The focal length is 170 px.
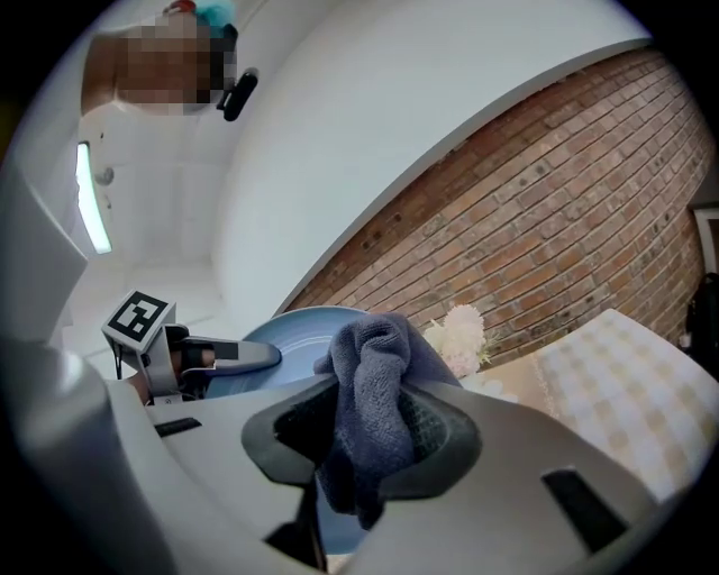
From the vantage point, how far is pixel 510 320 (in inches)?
19.67

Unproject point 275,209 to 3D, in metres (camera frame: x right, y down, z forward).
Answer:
(-0.510, -0.473, 0.908)

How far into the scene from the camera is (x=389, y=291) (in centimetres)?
78.0

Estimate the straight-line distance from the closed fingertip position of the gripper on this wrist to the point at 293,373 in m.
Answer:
0.114

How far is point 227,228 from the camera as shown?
4.894 feet

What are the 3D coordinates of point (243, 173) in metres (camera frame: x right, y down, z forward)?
(-1.007, -0.983, 1.120)

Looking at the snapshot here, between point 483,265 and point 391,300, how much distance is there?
415 millimetres

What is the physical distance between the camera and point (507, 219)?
0.455 meters

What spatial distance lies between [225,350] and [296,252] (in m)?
0.806

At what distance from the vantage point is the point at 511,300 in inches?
19.29

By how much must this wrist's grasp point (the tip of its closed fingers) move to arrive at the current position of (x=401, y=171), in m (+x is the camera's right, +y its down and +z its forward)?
(0.145, -0.442, 0.386)

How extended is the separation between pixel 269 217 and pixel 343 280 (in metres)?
0.641

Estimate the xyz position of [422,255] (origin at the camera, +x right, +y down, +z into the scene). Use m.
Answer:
(0.255, -0.131, 0.659)

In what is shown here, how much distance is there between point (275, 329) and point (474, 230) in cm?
66.9

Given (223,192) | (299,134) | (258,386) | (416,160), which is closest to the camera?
(258,386)

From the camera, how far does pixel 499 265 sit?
0.499 meters

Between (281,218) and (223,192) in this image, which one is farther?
(223,192)

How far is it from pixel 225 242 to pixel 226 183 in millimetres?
653

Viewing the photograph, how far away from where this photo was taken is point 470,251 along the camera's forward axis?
1.809 ft

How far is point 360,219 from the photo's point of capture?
65.3cm

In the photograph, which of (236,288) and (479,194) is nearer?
(479,194)

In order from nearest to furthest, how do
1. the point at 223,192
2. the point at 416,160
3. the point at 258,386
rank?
1. the point at 258,386
2. the point at 416,160
3. the point at 223,192

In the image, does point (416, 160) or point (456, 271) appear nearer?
point (416, 160)

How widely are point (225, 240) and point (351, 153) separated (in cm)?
182.6

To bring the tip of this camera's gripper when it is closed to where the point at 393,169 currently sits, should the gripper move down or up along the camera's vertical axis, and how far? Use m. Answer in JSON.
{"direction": "up", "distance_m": 0.457}

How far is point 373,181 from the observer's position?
552 mm

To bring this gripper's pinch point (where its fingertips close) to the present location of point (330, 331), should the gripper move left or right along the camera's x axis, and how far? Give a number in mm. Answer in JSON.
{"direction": "left", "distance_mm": 29}
